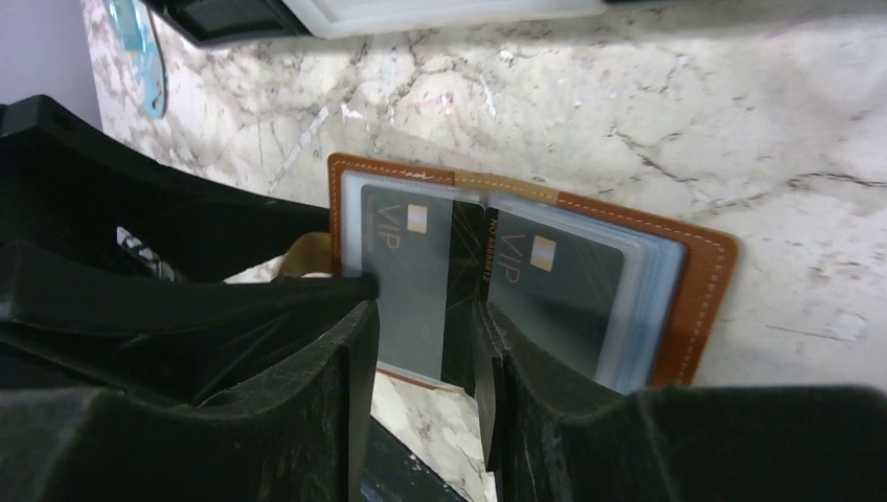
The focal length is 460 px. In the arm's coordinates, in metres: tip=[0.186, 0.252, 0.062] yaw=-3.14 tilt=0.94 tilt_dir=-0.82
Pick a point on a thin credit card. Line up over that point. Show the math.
Thin credit card: at (552, 274)
Spot straight below the gripper: (490, 285)
Error right in the picture: about 0.026 m
Error up in the picture: about 0.010 m
Picture right, in the arm's axes = (cos(yaw), sin(yaw)) = (cos(-3.14), sin(-3.14)) = (-1.000, -0.002)
Picture up, in the arm's axes = (-sin(yaw), cos(yaw)) = (0.002, -1.000)
Move = error right * picture right + error up * picture up = 0.026 * (-1.000, -0.002) + 0.010 * (0.002, -1.000) = (-0.026, -0.010) m
Target = tip + move = (0.186, 0.252) + (-0.026, -0.010) = (0.160, 0.242) m
Length of the move = sqrt((-0.026)^2 + (-0.010)^2) = 0.028 m
Lined up already (within 0.02 m)? 0.028 >= 0.02, so no
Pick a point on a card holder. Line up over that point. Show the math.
Card holder: at (709, 246)
Spot straight below the gripper: (490, 285)
Error right in the picture: about 0.071 m
Error up in the picture: about 0.026 m
Picture right, in the arm's axes = (cos(yaw), sin(yaw)) = (cos(-3.14), sin(-3.14)) = (-1.000, -0.002)
Picture up, in the arm's axes = (-sin(yaw), cos(yaw)) = (0.002, -1.000)
Move = error right * picture right + error up * picture up = 0.071 * (-1.000, -0.002) + 0.026 * (0.002, -1.000) = (-0.071, -0.026) m
Target = tip + move = (0.186, 0.252) + (-0.071, -0.026) = (0.115, 0.226) m
Length of the move = sqrt((-0.071)^2 + (-0.026)^2) = 0.076 m
Lined up already (within 0.02 m)? 0.076 >= 0.02, so no
